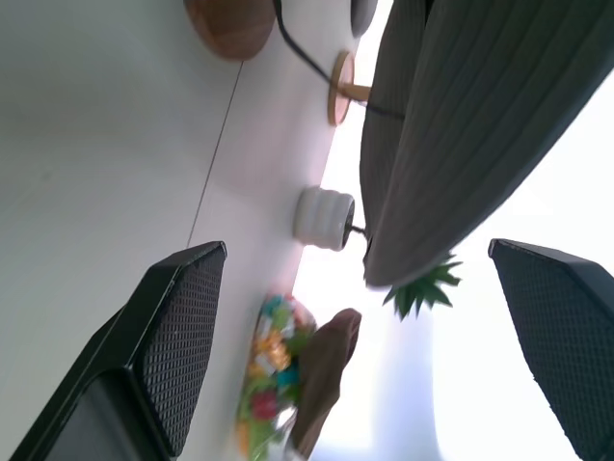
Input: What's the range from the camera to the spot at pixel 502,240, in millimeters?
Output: 101 millimeters
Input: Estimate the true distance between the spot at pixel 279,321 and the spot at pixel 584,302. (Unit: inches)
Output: 17.0 inches
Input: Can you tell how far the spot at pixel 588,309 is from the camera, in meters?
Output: 0.068 meters
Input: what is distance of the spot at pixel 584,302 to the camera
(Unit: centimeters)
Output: 6.9 centimeters
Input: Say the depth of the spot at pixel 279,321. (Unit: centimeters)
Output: 48.0 centimeters
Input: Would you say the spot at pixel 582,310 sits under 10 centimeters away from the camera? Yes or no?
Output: yes
